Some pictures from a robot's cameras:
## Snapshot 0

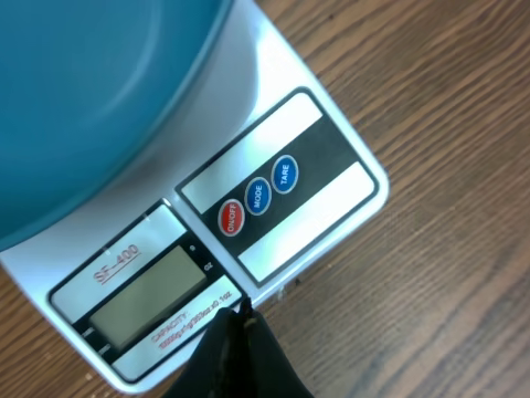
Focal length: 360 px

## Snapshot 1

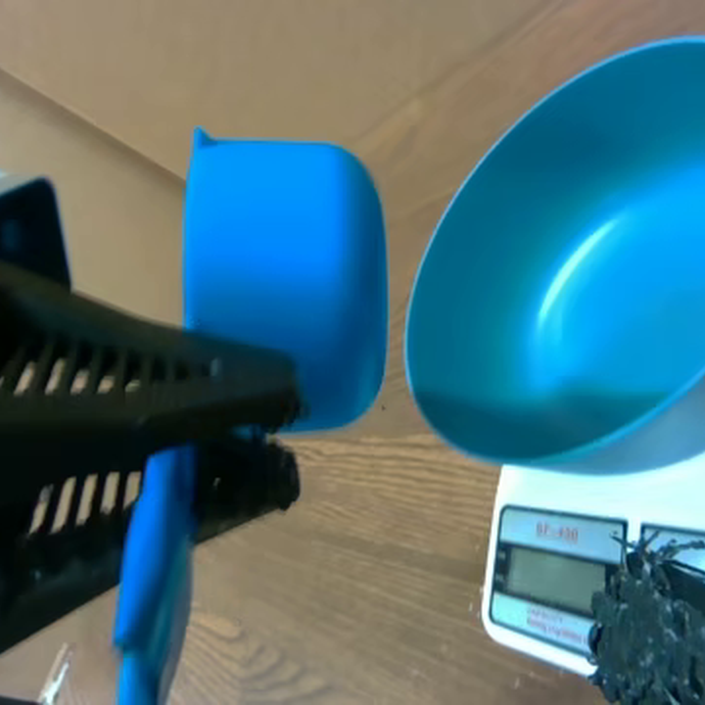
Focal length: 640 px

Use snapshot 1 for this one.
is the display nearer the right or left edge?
right

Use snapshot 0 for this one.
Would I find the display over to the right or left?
left

